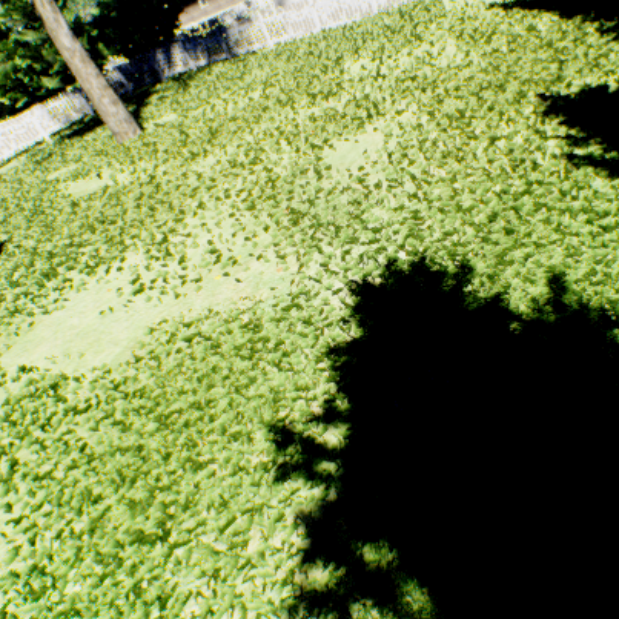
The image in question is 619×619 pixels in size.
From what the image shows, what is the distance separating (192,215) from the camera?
8.32 m

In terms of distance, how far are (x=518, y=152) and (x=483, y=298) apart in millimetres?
2837

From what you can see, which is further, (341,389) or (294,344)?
(294,344)

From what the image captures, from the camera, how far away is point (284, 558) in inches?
139

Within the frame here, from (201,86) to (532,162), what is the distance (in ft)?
51.5

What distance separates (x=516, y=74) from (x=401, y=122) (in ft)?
7.59

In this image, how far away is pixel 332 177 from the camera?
752 centimetres

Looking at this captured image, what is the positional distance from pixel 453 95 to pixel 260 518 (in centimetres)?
741

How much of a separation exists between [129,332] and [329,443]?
3.31 m

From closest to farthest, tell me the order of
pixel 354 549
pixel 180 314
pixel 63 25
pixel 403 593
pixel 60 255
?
pixel 403 593, pixel 354 549, pixel 180 314, pixel 60 255, pixel 63 25

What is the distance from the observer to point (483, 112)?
290 inches

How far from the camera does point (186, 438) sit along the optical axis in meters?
4.63

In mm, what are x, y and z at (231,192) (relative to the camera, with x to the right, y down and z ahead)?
(-1303, -2025, 8558)

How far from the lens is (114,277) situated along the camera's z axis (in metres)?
7.67

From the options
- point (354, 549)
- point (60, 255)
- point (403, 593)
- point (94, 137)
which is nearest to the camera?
point (403, 593)

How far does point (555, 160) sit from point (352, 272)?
10.1ft

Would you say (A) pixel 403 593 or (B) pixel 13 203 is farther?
(B) pixel 13 203

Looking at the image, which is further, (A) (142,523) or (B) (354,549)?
(A) (142,523)

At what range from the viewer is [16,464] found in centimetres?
521

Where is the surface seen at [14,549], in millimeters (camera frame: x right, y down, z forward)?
(-2304, 1885, 4360)

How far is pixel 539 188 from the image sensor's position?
5629 millimetres

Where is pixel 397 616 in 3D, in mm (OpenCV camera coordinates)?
(539, 1828, 3010)

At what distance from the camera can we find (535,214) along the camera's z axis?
521cm
